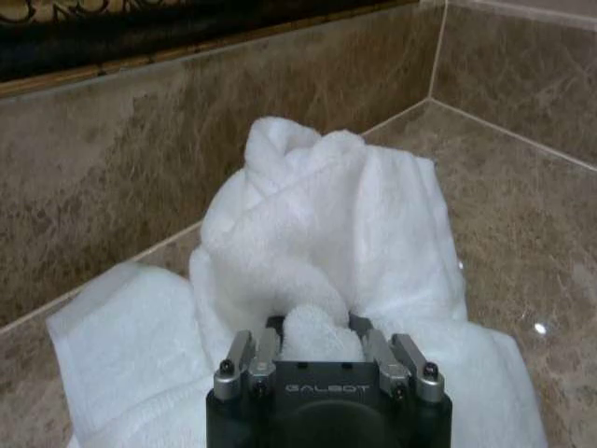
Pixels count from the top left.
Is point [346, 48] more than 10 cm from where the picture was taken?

Yes.

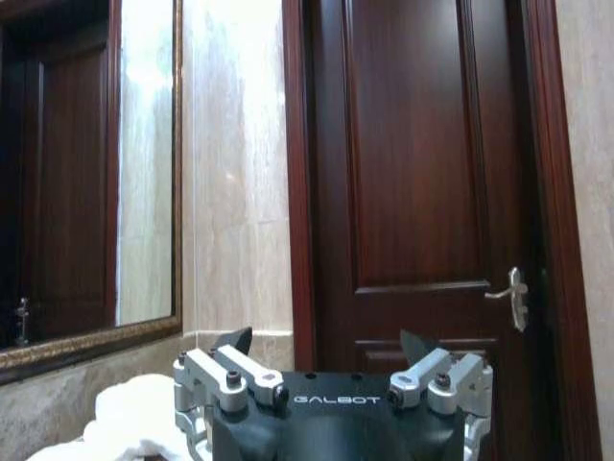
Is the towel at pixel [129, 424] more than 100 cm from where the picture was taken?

No.

